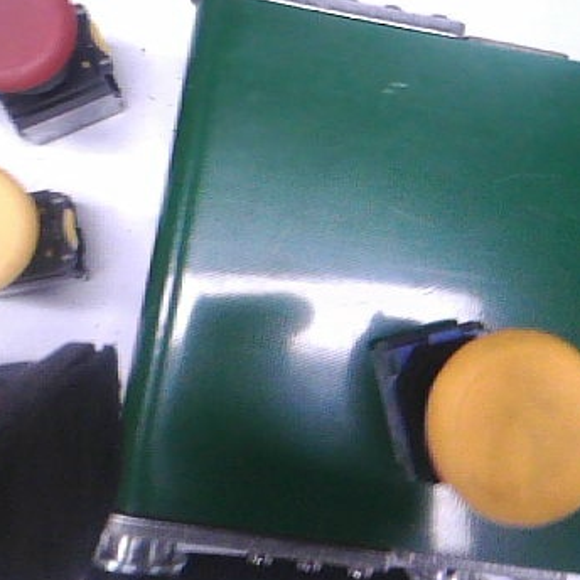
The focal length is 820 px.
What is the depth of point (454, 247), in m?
0.240
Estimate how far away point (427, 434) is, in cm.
19.2
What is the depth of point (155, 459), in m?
0.222
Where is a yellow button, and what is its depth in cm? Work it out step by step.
Location: (513, 418)
Endpoints: (509, 329), (519, 526)
Apparent size = √((519 - 509)² + (526 - 329)²) = 197 px
Physical size ≈ 4.2 cm
Distance = focal length × physical size / apparent size = 820 × 4.2 / 197 = 17.5 cm
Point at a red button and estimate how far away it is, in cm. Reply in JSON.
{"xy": [2, 17], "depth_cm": 22.7}
